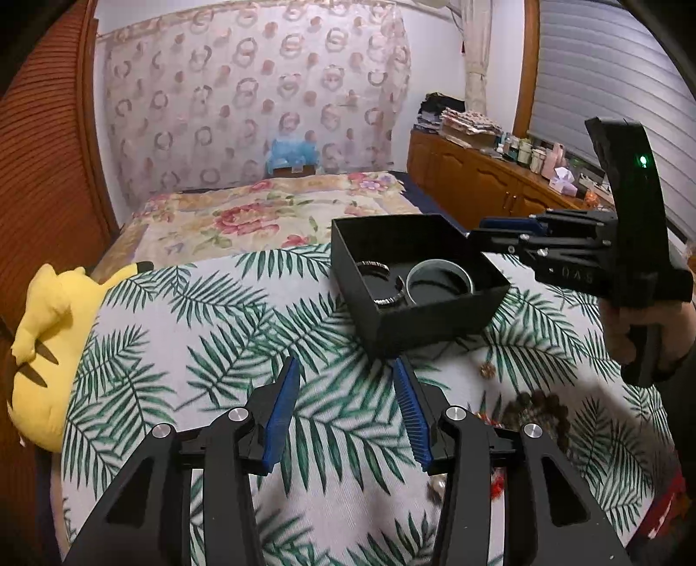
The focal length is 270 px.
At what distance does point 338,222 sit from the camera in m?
0.26

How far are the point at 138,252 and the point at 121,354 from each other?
2.490 feet

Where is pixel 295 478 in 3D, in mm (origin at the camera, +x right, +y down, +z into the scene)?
(-33, 114, 138)

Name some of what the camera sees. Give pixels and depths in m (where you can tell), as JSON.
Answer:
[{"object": "black box", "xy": [418, 279], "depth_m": 0.280}, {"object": "dark bead string", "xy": [544, 407]}, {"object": "leaf-print cloth", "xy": [183, 331], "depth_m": 0.213}, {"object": "pale green bangle", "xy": [440, 281]}]

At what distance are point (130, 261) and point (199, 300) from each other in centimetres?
71.0

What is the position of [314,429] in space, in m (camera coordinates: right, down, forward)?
(-0.023, 0.090, 0.165)

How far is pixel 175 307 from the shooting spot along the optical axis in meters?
0.23

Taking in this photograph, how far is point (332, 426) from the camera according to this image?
0.17 m

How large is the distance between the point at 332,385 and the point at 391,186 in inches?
51.02

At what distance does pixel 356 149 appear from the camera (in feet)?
6.14

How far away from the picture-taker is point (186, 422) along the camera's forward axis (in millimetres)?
153

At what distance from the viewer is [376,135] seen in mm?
1833

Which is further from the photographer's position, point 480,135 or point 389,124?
point 389,124

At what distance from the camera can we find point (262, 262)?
0.957 ft

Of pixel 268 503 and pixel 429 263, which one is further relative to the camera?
pixel 429 263

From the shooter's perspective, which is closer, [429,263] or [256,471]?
[256,471]

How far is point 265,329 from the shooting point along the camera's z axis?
22.4cm

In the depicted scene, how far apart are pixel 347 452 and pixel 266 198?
1171 mm
